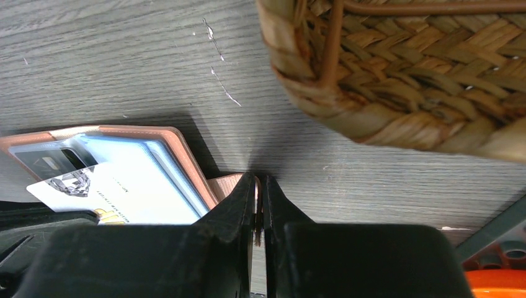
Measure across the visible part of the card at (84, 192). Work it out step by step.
Actual size: about 9.2 cm
Opposite edges: (30, 192), (173, 194)
Size in the image = sqrt((173 - 30)^2 + (194 - 192)^2) = 143 px
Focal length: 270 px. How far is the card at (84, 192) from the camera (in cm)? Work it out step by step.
Distance from the camera = focal length * actual size / size in the image = 270 * 9.2 / 143 = 17.4 cm
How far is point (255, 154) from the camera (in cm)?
14.0
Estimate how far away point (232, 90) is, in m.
0.116
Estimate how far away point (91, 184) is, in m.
0.172
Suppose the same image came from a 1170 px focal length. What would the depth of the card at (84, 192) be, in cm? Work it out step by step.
Distance from the camera = focal length * actual size / size in the image = 1170 * 9.2 / 143 = 75.3 cm
